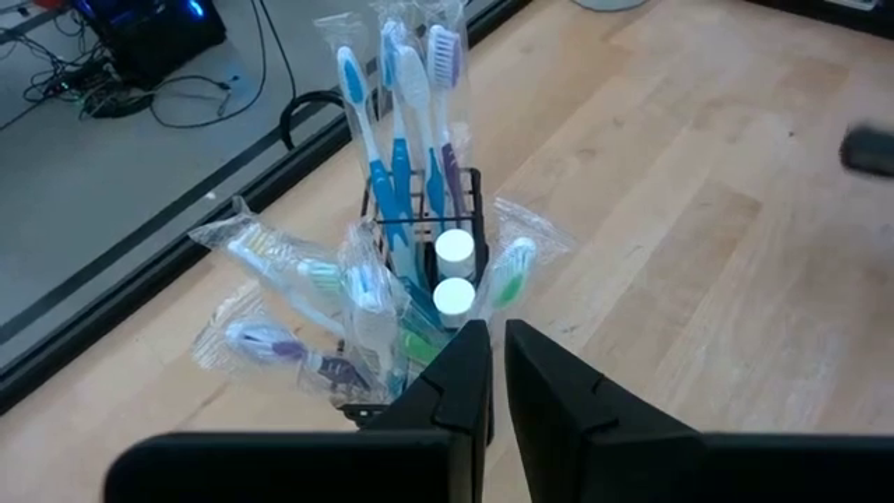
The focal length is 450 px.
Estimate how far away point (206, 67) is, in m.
2.07
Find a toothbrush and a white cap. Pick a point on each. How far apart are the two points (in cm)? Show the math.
Toothbrush: at (355, 91), depth ≈ 23.4 cm
White cap: at (454, 245), depth ≈ 25.6 cm
Gap in the image plane ≈ 9.4 cm
Depth gap = 25.6 - 23.4 = 2.2 cm
Distance = sqrt(gap in the image plane^2 + depth gap^2) = sqrt(9.4^2 + 2.2^2) = 9.7 cm
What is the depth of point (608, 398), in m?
0.07
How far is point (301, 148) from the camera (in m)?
0.44
